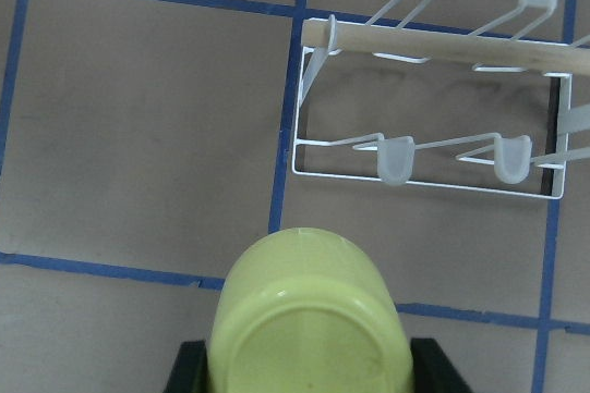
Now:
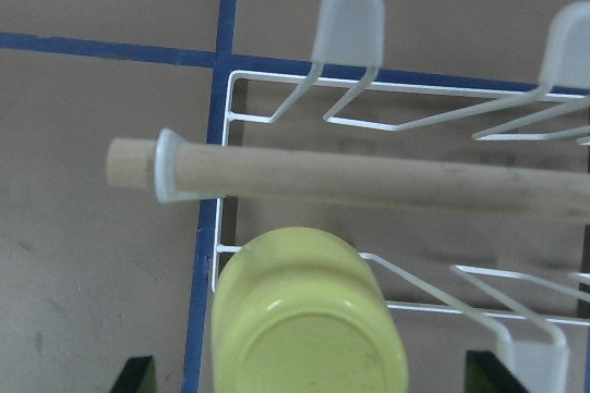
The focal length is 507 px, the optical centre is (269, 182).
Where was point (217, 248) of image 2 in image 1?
[296, 141]
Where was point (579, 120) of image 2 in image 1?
hidden
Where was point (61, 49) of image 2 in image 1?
[184, 0]
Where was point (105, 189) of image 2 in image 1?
[214, 100]
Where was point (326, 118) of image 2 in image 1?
[373, 52]
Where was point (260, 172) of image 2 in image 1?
[380, 37]
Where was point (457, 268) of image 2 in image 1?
[460, 159]
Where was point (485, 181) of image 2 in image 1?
[491, 44]
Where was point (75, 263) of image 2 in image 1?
[193, 152]
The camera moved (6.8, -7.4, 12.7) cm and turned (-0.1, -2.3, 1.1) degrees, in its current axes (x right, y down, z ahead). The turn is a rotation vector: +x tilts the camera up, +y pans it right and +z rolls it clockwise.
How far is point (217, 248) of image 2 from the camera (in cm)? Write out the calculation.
Same point in image 1: (296, 141)
Lens distortion: small
Without the rotation = (296, 141) rotated by (0.1, 2.3, -1.1) degrees = (316, 139)
Parallax in y = 139 − 248 = -109 px
Pixels from centre = 139 − 182 = -43 px
Depth = (focal length × move down − pixels from centre × move ahead) / parallax = (507 × (-7.4) − (-43) × 12.7) / (-109) = (-3751.8 − (-546.1)) / (-109) = -3205.7 / (-109) = 29.4 cm
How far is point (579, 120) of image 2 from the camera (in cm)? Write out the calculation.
Same point in image 1: hidden, so can't triangulate
Depth by eye ≈ 29.9 cm
